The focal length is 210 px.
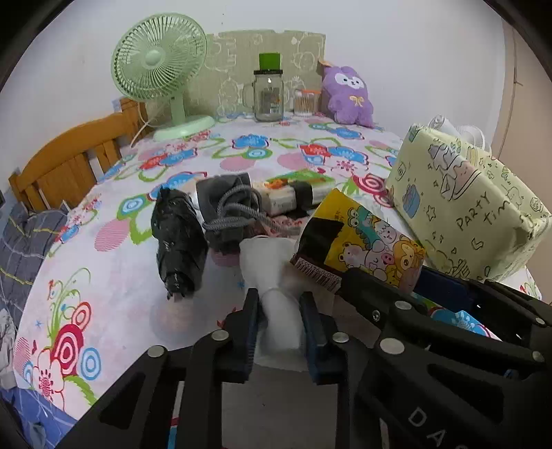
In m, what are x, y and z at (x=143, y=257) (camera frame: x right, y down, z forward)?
(-0.127, 0.015, 0.170)

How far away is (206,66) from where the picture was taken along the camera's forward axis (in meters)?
0.435

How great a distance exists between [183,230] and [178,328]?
6.9cm

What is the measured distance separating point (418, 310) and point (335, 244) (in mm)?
59

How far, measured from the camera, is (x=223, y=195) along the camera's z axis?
0.149 meters

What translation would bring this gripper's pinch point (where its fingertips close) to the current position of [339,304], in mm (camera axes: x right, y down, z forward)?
(43, 10, 10)

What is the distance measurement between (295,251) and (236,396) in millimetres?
95

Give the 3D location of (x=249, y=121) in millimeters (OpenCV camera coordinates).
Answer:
(-75, -312, 487)

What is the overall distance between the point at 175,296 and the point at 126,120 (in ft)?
2.119

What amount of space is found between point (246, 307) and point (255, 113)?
0.505 m

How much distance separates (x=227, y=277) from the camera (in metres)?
0.158

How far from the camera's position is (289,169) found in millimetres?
282

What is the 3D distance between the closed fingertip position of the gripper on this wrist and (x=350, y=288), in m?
0.047

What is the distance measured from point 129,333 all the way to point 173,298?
48mm

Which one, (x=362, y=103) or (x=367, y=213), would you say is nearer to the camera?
(x=367, y=213)

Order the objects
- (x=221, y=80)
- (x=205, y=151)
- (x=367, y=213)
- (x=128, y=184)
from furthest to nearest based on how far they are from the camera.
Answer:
(x=221, y=80) > (x=205, y=151) > (x=128, y=184) > (x=367, y=213)

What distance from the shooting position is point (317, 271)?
0.119 metres

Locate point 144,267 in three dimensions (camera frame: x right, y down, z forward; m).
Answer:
(-0.120, 0.023, 0.163)

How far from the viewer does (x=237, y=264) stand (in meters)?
0.167

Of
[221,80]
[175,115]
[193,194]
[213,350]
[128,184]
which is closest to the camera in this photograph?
[213,350]

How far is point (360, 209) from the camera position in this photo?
11.7 centimetres

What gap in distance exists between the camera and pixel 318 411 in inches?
3.59

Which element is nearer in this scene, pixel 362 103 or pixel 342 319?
pixel 342 319

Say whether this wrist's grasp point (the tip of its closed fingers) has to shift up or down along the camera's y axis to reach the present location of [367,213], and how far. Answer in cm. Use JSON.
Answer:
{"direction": "up", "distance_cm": 5.1}

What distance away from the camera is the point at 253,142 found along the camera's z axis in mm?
360

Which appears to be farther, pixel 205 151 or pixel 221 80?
pixel 221 80

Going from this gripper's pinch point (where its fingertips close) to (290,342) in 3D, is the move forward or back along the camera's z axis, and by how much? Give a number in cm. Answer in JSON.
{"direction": "back", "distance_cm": 4.4}
